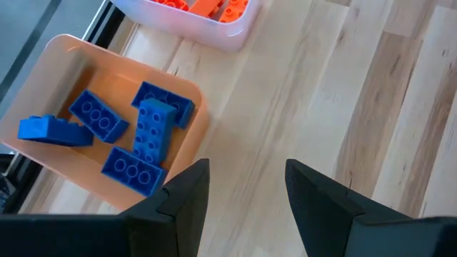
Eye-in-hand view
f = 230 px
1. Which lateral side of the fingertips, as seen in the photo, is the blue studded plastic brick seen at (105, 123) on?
left
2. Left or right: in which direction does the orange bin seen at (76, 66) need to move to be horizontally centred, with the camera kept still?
right
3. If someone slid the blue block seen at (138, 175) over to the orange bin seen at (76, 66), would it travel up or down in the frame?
up
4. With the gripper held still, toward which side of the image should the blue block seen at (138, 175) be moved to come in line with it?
right
